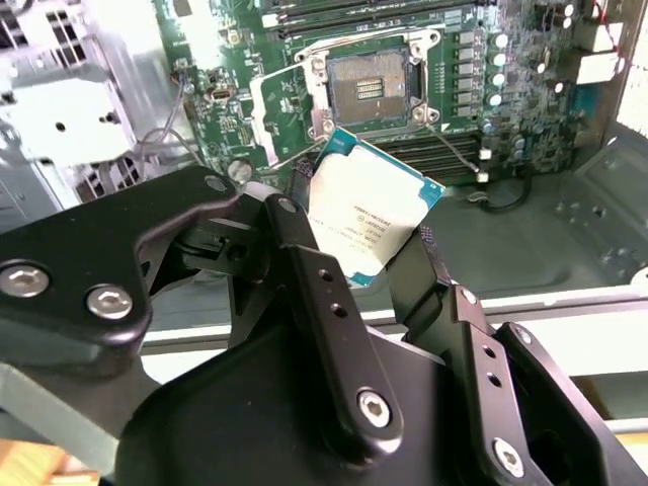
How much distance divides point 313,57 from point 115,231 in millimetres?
246

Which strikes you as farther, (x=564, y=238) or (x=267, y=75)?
(x=267, y=75)

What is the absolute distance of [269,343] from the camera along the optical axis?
0.075 m

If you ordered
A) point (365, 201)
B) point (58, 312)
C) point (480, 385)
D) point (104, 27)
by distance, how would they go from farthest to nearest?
point (104, 27), point (365, 201), point (480, 385), point (58, 312)

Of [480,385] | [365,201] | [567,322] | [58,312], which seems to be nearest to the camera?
[58,312]

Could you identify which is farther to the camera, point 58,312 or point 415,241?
point 415,241

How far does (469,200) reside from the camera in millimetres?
327

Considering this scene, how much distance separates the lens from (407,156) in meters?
0.328

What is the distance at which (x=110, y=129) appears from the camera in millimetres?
239

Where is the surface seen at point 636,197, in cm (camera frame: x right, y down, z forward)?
(18.3, -2.4, 23.1)

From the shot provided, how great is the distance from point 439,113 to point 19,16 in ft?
0.927

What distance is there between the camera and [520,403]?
4.13 inches

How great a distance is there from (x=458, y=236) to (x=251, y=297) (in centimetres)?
21.6

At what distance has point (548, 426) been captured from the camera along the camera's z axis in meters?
0.096

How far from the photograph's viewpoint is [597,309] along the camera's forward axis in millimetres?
202

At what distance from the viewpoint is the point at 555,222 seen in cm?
28.3

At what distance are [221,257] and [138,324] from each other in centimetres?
4.5

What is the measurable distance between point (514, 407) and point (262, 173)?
28.8 cm

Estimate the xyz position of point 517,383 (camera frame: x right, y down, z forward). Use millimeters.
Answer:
(53, 39, 108)

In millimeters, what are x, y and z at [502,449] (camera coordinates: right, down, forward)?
(32, 37, 71)

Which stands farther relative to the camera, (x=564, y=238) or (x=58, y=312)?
(x=564, y=238)

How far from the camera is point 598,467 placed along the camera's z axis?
0.081 meters

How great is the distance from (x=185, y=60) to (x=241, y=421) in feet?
0.961
